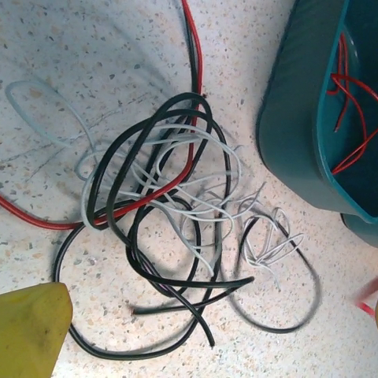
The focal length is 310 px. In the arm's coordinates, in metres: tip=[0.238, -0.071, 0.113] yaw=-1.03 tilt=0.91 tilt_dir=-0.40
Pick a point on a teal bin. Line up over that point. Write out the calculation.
Teal bin: at (297, 118)
Spot straight below the gripper: (87, 252)
Error right in the image ≈ 0.129 m
Error up in the image ≈ 0.086 m
Image right, in the arm's axes = (cos(yaw), sin(yaw)) = (cos(-1.03), sin(-1.03)) = (0.515, -0.857)
Image up, in the arm's axes = (-sin(yaw), cos(yaw)) = (0.857, 0.515)
Move = error right × image right + error up × image up = 0.129 × (0.515, -0.857) + 0.086 × (0.857, 0.515) = (0.140, -0.066) m
New position = tip + move = (0.238, -0.071) + (0.140, -0.066) = (0.378, -0.137) m
Length of the move = √(0.140² + (-0.066)²) = 0.155 m
Lined up before the move (within 0.02 m)? 0.155 ≥ 0.02, so no
